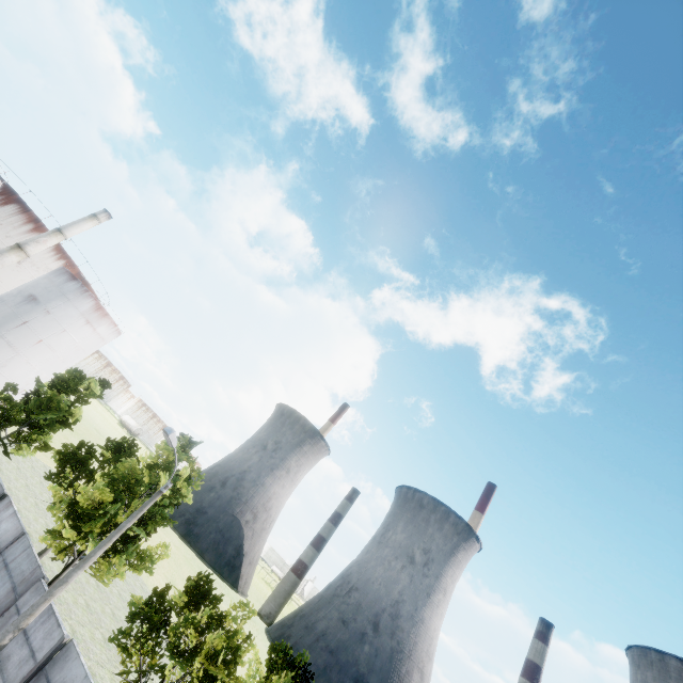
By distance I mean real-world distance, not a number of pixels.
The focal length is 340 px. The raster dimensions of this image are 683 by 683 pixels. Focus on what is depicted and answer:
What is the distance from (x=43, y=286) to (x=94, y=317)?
7339 millimetres

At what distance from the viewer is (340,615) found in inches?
2724

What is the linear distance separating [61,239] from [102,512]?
45630mm

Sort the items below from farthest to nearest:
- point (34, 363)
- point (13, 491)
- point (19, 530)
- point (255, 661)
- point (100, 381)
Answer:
point (34, 363)
point (13, 491)
point (100, 381)
point (255, 661)
point (19, 530)

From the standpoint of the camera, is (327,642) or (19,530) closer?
(19,530)

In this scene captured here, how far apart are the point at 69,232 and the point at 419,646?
9412cm

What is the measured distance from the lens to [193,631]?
46.0 feet

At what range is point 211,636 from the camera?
13.2m

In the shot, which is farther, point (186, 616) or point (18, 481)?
point (18, 481)

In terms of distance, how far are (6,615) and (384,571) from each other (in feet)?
256

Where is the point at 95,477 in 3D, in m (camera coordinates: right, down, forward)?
(-15.04, 8.32, 20.88)

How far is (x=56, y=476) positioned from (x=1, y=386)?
1463 inches

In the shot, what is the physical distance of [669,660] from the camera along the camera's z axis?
202 feet

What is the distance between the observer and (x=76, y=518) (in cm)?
1520

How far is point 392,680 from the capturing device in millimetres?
61969

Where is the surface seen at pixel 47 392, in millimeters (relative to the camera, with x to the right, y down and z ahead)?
(-21685, 3739, 25188)

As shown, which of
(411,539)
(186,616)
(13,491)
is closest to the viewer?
(186,616)

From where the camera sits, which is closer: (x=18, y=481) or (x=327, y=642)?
(x=18, y=481)

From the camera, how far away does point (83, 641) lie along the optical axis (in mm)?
20141

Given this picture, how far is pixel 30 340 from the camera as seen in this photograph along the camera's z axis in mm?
46062

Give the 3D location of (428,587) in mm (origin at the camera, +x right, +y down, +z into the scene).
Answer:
(18863, 53348, 74062)

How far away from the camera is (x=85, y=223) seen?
47.0 meters

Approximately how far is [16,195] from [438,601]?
122m
